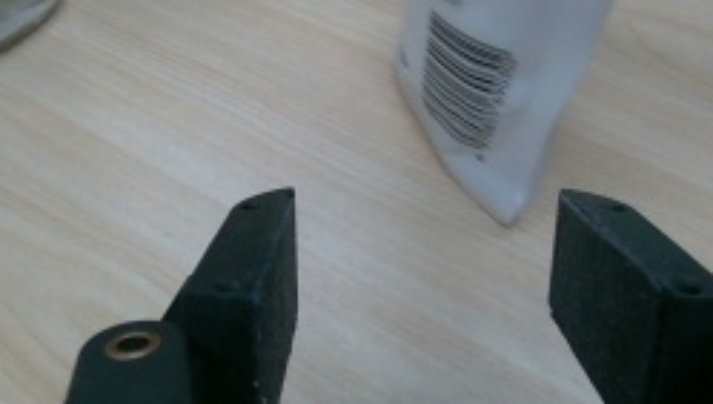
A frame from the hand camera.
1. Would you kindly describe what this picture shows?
Two dark gripper jaws are spread apart above a pale wood-grain surface, with a white pouch bearing a barcode ahead of them and part of a greyish object at the top-left corner.
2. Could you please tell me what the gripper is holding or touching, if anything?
The gripper's jaws are open and do not appear to be holding anything.
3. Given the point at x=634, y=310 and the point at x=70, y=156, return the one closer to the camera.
the point at x=634, y=310
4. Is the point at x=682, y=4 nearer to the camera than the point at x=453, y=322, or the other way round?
the point at x=453, y=322
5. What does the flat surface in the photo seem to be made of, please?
Light wood or wood-effect laminate
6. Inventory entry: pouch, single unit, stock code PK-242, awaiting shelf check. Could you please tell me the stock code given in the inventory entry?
The stock code is PK-242.
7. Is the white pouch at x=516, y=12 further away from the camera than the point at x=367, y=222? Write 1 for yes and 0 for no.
0
